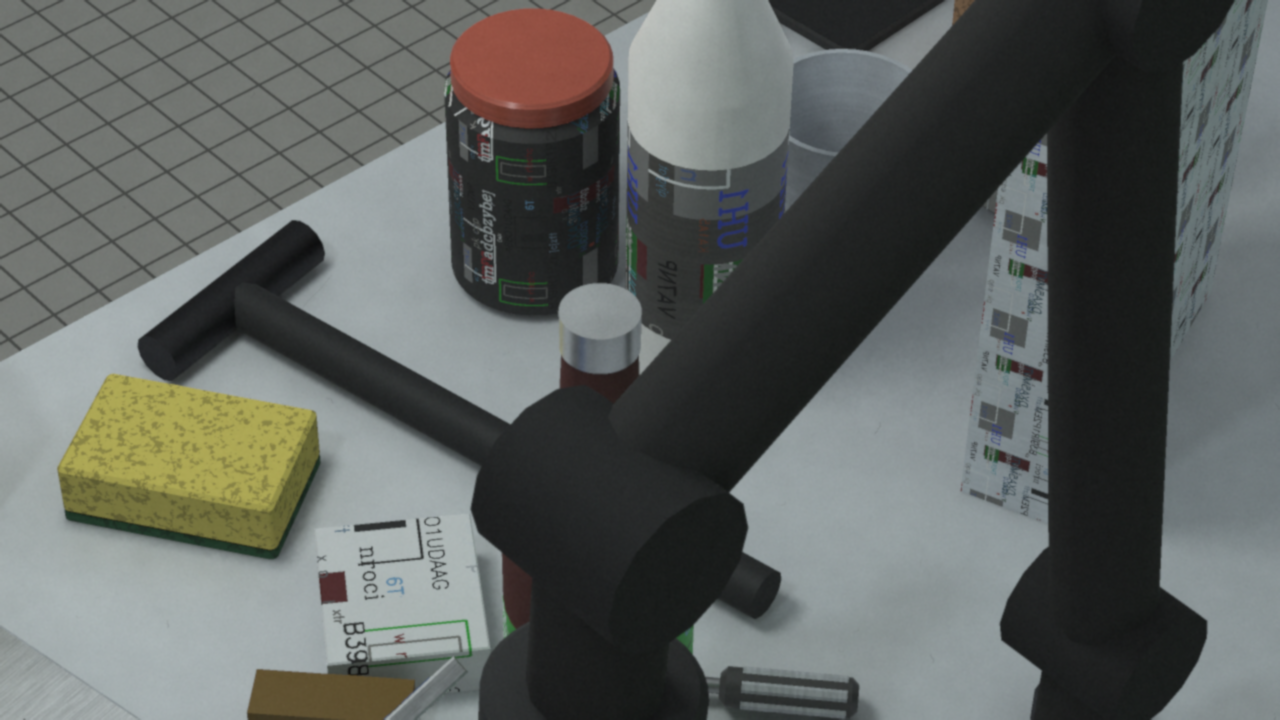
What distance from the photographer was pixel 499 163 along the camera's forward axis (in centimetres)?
144.5

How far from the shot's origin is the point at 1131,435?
1.05m

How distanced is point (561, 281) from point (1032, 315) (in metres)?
0.27

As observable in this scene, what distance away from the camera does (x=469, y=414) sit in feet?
4.69

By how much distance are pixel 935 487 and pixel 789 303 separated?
590 millimetres

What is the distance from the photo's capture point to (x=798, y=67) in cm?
154.2

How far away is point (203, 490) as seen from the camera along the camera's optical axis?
4.521ft

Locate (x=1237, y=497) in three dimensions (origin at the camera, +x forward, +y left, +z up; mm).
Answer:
(1432, -287, -66)

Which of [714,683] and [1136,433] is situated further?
[714,683]

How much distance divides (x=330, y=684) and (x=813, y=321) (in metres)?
0.51

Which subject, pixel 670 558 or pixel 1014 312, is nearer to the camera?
pixel 670 558

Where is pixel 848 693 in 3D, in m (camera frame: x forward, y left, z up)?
(1.317, -0.092, -0.147)

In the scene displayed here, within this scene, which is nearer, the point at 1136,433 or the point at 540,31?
the point at 1136,433

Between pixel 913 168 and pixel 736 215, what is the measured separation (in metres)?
0.53

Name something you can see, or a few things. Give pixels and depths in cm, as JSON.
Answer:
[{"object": "box", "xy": [402, 599], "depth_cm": 134.0}, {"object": "jar", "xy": [532, 159], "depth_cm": 144.0}]

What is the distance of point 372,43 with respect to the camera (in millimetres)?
2820

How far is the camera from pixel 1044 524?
4.651ft

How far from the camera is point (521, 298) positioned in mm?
1503
